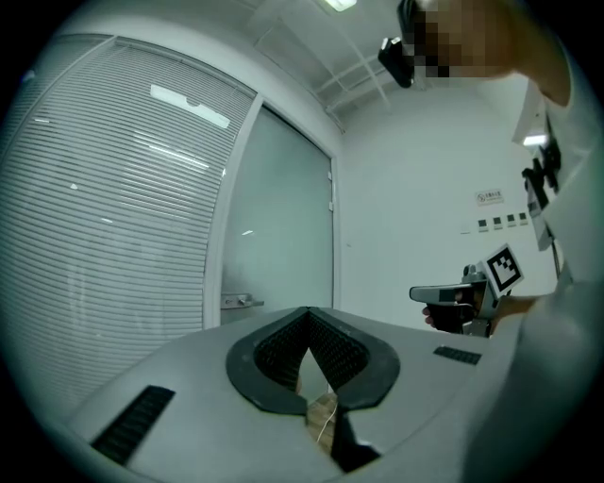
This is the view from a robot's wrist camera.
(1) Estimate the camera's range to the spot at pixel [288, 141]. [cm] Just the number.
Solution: 98.9
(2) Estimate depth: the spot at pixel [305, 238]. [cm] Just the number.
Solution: 98.9
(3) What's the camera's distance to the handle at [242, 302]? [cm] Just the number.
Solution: 60.9
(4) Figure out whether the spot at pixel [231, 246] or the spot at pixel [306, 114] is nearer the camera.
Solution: spot at pixel [231, 246]
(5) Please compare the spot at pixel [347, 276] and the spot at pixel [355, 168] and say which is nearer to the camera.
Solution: spot at pixel [347, 276]
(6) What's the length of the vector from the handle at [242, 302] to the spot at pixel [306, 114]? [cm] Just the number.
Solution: 165.5
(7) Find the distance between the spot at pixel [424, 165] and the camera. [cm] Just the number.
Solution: 97.6
